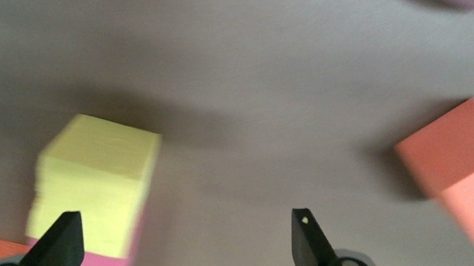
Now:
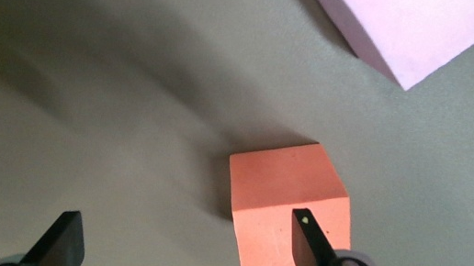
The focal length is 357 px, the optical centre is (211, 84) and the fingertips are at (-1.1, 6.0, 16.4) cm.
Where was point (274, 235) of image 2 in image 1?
out of view
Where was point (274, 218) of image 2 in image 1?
out of view
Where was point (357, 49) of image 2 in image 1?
[471, 8]
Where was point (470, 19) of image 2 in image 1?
out of view
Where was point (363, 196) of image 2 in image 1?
out of view
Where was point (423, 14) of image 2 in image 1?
out of view
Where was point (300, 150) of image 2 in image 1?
[459, 111]
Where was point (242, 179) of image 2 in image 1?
[429, 158]
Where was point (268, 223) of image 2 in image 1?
out of view
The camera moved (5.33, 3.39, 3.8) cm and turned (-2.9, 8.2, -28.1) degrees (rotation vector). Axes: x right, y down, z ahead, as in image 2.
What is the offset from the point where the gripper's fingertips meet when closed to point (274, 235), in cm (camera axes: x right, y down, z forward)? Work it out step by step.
In image 1: out of view, so can't triangulate
Estimated depth ≈ 19.4 cm
Right of the camera = (x − centre x) × depth / focal length = (274 − 211) × 19.4 / 357 = 3.4 cm
Down from the camera = (y − centre y) × depth / focal length = (235 − 84) × 19.4 / 357 = 8.2 cm
From the fingertips = (right, down, depth) − fingertips = (3.4, 8.2, 19.4) − (-1.1, 6.0, 16.4) = (4.5, 2.2, 3.0) cm
Is that point where the fingertips would close? no
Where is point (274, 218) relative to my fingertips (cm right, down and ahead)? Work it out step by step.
In image 1: out of view, so can't triangulate
Estimated depth ≈ 19.0 cm
Right of the camera = (x − centre x) × depth / focal length = (274 − 211) × 19.0 / 357 = 3.4 cm
Down from the camera = (y − centre y) × depth / focal length = (218 − 84) × 19.0 / 357 = 7.1 cm
From the fingertips = (right, down, depth) − fingertips = (3.4, 7.1, 19.0) − (-1.1, 6.0, 16.4) = (4.5, 1.1, 2.6) cm
Is that point where the fingertips would close? no
